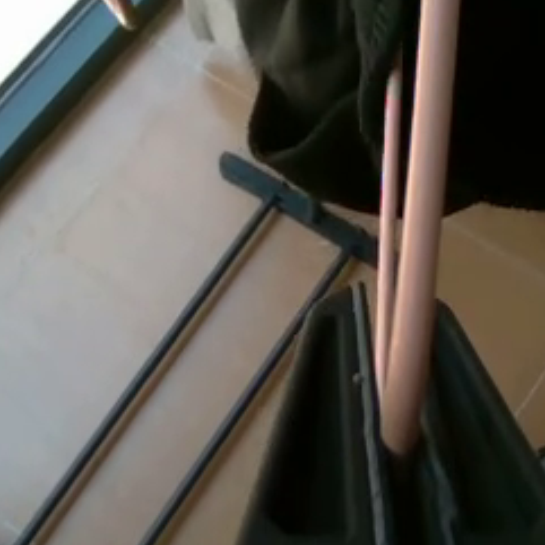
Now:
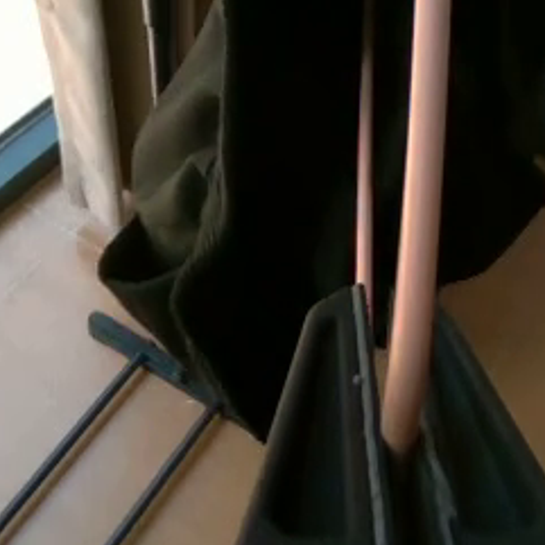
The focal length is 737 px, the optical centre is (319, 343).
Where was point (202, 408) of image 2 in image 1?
[337, 249]
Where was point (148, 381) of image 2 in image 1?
[281, 222]
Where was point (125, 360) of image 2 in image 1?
[258, 202]
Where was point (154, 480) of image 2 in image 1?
[292, 324]
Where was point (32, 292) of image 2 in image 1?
[163, 133]
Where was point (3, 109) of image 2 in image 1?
out of view
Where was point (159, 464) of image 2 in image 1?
[296, 308]
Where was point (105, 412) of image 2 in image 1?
[241, 256]
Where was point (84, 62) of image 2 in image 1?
out of view
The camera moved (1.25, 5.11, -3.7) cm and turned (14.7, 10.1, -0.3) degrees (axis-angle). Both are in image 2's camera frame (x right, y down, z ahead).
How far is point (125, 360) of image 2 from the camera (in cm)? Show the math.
Same point in image 1: (258, 202)
Lens distortion: small
With the camera's turn undone = (258, 202) rotated by (-14.7, -10.1, 0.3) degrees = (125, 391)
Parallax in y = 391 - 360 = 31 px
Pixels from centre = 391 - 343 = 48 px
Depth = (focal length * move down - pixels from centre * move ahead) / parallax = (737 * 5.11 - 48 * (-3.7)) / 31 = (3766.07 - (-177.6)) / 31 = 3943.67 / 31 = 127.2 cm
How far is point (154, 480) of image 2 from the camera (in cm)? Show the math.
Same point in image 1: (292, 324)
Lens distortion: small
With the camera's turn undone = (292, 324) rotated by (-14.7, -10.1, 0.3) degrees = (156, 518)
Parallax in y = 518 - 480 = 38 px
Pixels from centre = 518 - 343 = 175 px
Depth = (focal length * move down - pixels from centre * move ahead) / parallax = (737 * 5.11 - 175 * (-3.7)) / 38 = (3766.07 - (-647.5)) / 38 = 4413.57 / 38 = 116.1 cm
